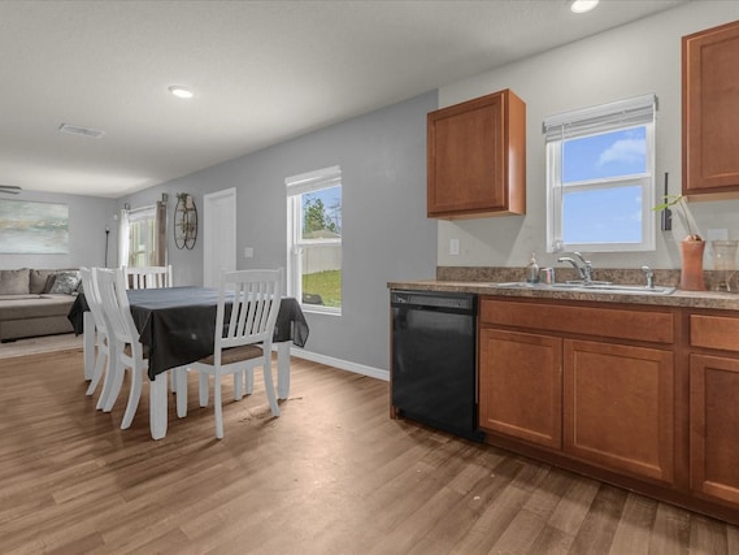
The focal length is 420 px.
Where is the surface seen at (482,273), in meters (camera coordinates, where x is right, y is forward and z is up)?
(0.81, 2.96, 0.03)

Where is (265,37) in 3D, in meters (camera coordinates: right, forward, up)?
(-0.62, 2.49, 1.43)

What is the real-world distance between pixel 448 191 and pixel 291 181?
88.6 inches

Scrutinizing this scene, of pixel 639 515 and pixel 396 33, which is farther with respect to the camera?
pixel 396 33

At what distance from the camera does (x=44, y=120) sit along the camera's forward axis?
392 cm

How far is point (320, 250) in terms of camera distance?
4.39m

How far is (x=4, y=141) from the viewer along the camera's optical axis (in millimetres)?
4558

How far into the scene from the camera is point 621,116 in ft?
7.78

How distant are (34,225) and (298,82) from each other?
6.98 meters

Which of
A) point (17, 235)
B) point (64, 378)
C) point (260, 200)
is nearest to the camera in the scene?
point (64, 378)

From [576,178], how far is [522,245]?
516 mm

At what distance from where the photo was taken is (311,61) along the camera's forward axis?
2795 mm

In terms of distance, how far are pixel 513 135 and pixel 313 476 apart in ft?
7.40

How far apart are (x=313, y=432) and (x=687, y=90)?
2.62m

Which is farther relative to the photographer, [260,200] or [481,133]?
[260,200]

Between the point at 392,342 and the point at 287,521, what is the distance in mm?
1277

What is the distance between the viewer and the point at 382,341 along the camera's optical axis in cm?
363

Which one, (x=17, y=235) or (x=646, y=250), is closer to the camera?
(x=646, y=250)

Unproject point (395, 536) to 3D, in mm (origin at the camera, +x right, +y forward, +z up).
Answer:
(99, 1573, -980)

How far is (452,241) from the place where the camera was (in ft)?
10.2

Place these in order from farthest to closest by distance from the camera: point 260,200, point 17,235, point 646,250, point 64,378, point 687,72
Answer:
point 17,235 > point 260,200 > point 64,378 > point 646,250 > point 687,72

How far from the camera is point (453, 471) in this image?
2.05 metres

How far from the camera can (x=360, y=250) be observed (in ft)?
12.5
